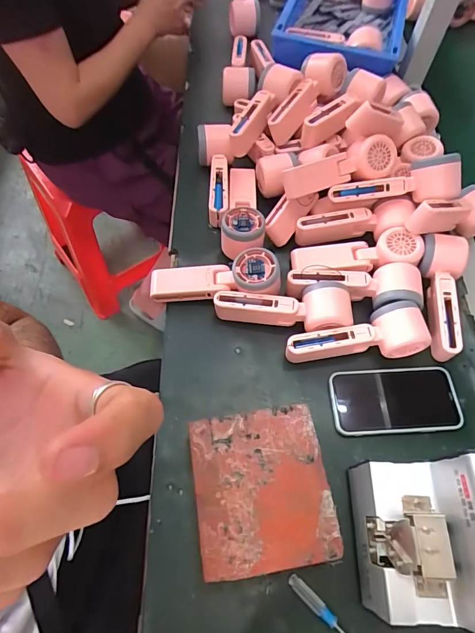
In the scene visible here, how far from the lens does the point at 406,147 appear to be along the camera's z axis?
0.59m

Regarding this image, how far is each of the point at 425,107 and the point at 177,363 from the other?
0.55 metres

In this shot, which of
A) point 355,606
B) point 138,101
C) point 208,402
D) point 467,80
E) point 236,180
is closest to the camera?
point 355,606

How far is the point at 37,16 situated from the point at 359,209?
1.801 ft

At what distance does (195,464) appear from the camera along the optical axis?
393mm

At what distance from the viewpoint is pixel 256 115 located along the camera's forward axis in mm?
559

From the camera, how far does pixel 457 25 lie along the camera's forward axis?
78.8cm

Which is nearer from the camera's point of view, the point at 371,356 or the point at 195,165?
the point at 371,356

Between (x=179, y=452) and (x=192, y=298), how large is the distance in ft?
0.62

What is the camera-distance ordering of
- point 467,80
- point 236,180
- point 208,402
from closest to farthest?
point 208,402 → point 236,180 → point 467,80

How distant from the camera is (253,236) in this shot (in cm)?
50.9

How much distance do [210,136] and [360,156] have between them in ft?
0.71

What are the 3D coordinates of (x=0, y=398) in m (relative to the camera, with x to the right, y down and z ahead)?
(-0.107, 0.037, 0.178)

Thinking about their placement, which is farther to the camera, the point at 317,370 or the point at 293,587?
the point at 317,370

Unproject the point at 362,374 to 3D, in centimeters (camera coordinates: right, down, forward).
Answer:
(15.1, 7.1, 47.3)

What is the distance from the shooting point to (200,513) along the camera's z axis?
1.224 feet

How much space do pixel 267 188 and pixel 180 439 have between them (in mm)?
372

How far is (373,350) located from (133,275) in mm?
859

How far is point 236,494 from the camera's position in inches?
15.01

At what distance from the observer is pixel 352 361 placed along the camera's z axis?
479 mm

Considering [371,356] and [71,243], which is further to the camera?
[71,243]

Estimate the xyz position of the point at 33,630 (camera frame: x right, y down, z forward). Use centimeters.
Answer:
(-22.7, 34.8, 43.4)

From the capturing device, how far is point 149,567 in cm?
38.1
